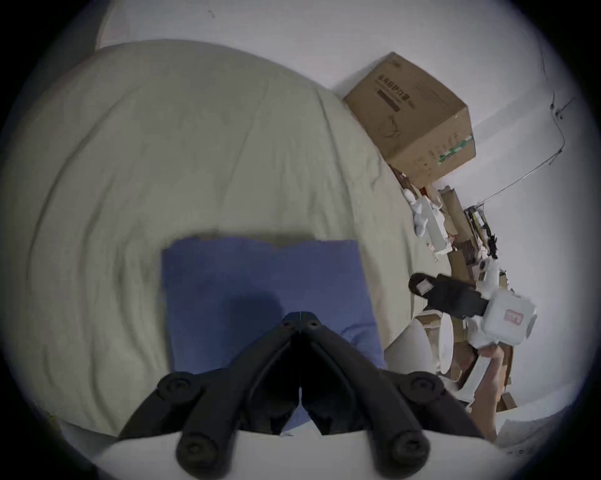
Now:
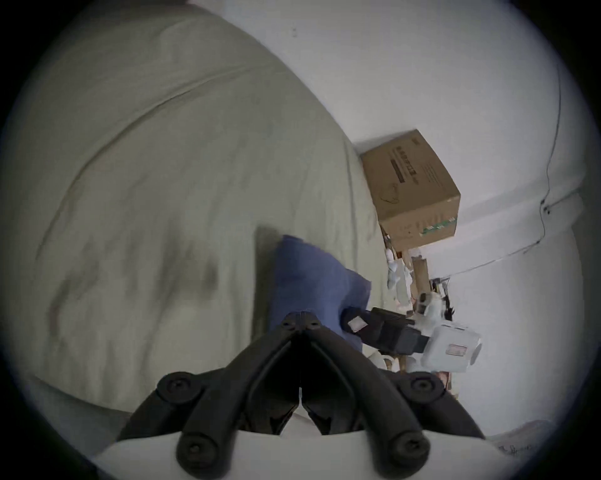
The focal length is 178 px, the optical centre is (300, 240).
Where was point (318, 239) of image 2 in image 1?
[274, 215]
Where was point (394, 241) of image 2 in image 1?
[412, 178]
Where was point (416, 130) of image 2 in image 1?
[393, 53]
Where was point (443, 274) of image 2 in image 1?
[476, 201]
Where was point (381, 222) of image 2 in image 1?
[389, 161]
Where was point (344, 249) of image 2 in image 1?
[328, 210]
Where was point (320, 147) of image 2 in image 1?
[272, 104]
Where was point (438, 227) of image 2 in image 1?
[455, 149]
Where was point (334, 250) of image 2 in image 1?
[310, 219]
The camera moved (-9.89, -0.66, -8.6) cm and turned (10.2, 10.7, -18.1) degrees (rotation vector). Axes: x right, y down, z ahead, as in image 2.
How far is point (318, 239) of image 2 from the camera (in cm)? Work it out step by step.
Same point in image 1: (274, 215)
Lens distortion: small
Corrected for the turn = (274, 215) rotated by (-10.2, -10.7, 18.1) degrees = (244, 234)
Disparity in x = 244 - 318 = -74 px
Pixels from centre = 244 - 300 = -56 px
Depth = (focal length × move right - pixels from centre × move ahead) / disparity = (178 × (-9.89) - (-56) × (-8.6)) / (-74) = (-1760.42 - 481.6) / (-74) = -2242.02 / (-74) = 30.3 cm
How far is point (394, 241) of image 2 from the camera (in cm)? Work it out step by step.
Same point in image 1: (412, 178)
Lens distortion: too large to triangulate
Estimated depth ≈ 109.6 cm
